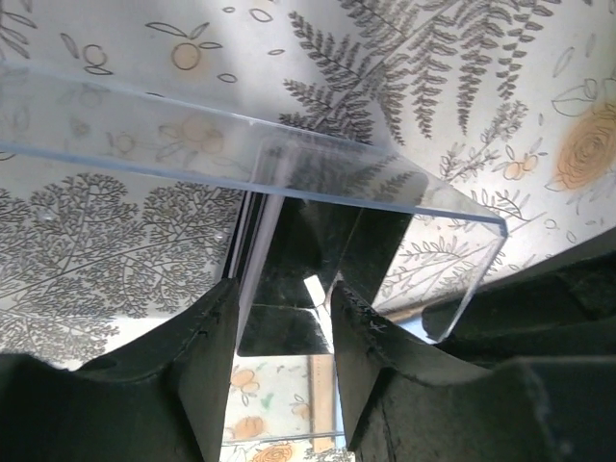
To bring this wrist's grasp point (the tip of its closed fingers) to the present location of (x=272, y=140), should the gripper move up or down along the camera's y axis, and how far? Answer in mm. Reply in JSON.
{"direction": "up", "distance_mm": 50}

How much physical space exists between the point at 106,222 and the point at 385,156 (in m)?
0.110

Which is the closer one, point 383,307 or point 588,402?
point 588,402

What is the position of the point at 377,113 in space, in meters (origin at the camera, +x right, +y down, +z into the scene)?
(0.027, -0.046, 0.162)

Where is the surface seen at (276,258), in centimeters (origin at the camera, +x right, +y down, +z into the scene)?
(-1.1, 1.0, 14.7)

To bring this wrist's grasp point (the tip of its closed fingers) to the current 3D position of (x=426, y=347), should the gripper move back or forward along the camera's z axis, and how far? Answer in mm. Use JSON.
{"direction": "back", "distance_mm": 63}

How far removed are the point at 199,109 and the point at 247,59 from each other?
23 millimetres

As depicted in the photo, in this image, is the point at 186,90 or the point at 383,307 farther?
the point at 383,307

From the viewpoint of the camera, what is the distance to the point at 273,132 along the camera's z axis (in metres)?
0.143

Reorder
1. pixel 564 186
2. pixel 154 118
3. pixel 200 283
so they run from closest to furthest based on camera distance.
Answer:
pixel 154 118 < pixel 200 283 < pixel 564 186

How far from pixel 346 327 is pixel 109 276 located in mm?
99

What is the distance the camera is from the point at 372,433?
73 mm

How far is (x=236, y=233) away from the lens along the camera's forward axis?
0.165 m

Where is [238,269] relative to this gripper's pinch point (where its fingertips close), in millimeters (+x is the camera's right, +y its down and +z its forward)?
(-19, -5, 17)

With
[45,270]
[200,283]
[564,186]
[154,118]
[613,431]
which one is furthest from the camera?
[564,186]

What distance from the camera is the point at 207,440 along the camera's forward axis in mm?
89

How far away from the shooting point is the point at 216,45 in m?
0.129

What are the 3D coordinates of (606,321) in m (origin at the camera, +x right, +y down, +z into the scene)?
(0.062, 0.019, 0.088)

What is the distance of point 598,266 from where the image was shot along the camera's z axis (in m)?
0.109

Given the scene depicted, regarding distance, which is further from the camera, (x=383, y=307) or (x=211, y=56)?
(x=383, y=307)

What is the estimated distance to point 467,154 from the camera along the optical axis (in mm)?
188

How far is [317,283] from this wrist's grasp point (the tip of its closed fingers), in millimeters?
16

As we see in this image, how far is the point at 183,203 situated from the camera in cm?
15.1

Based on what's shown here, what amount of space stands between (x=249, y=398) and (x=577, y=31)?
23.0cm

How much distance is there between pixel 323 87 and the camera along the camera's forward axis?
0.148 meters

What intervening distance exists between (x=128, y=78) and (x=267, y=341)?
0.108 m

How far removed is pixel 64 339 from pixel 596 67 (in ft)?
0.841
